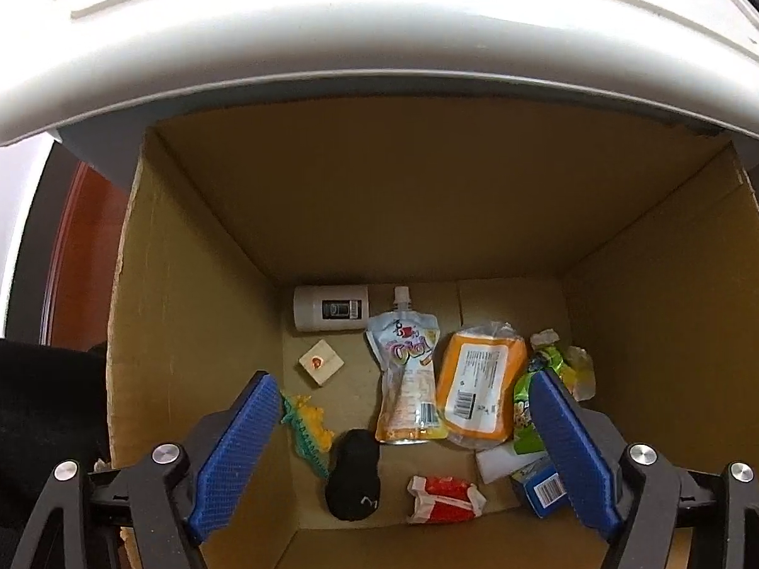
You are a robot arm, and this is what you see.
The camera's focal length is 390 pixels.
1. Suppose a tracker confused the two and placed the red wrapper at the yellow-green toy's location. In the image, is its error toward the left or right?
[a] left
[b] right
a
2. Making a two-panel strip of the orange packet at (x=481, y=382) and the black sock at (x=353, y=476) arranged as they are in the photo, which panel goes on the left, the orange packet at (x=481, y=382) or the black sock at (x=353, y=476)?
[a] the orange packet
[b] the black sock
b
